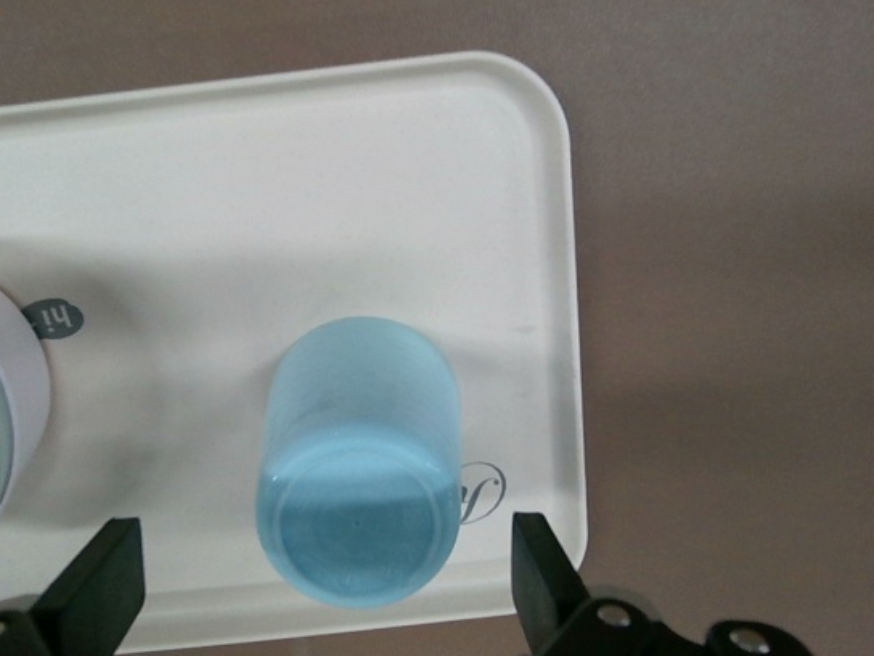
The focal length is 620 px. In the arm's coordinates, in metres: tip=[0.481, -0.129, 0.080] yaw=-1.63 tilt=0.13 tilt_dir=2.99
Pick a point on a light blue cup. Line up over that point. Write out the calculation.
Light blue cup: pixel (359, 489)
Going straight down, the gripper lands at: (330, 527)
Offset right in the image ≈ 0.007 m
Offset up in the image ≈ 0.011 m
Image right, in the arm's axes = (cos(yaw), sin(yaw)) = (cos(-1.63), sin(-1.63)) = (-0.059, -0.998)
Image up, in the arm's axes = (-sin(yaw), cos(yaw)) = (0.998, -0.059)
Move = offset right × image right + offset up × image up = 0.007 × (-0.059, -0.998) + 0.011 × (0.998, -0.059) = (0.011, -0.008) m
Goal = tip + move = (0.481, -0.129) + (0.011, -0.008) = (0.492, -0.137) m
Length of the move = √(0.011² + (-0.008)²) = 0.014 m
Lined up before the move (within 0.02 m)? 0.014 < 0.02, so yes
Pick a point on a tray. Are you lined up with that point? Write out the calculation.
Tray: pixel (174, 232)
Going straight down, the gripper lands at: (330, 527)
Offset right in the image ≈ -0.062 m
Offset up in the image ≈ 0.069 m
Image right, in the arm's axes = (cos(yaw), sin(yaw)) = (cos(-1.63), sin(-1.63)) = (-0.059, -0.998)
Image up, in the arm's axes = (-sin(yaw), cos(yaw)) = (0.998, -0.059)
Move = offset right × image right + offset up × image up = -0.062 × (-0.059, -0.998) + 0.069 × (0.998, -0.059) = (0.073, 0.058) m
Goal = tip + move = (0.481, -0.129) + (0.073, 0.058) = (0.554, -0.071) m
Length of the move = √(0.073² + 0.058²) = 0.093 m
Lined up (within 0.02 m)? 0.093 ≥ 0.02, so no
